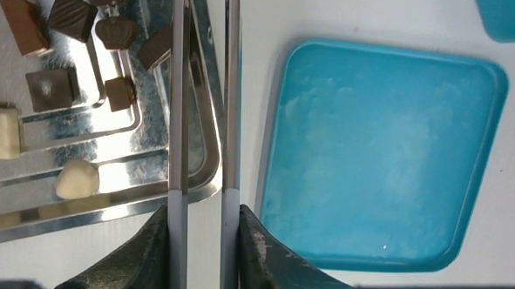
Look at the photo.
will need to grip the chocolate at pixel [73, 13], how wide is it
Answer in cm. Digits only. 2.6
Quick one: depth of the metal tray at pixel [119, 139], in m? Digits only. 0.289
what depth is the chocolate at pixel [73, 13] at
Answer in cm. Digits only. 24.7
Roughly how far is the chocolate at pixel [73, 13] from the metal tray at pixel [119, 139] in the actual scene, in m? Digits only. 0.093
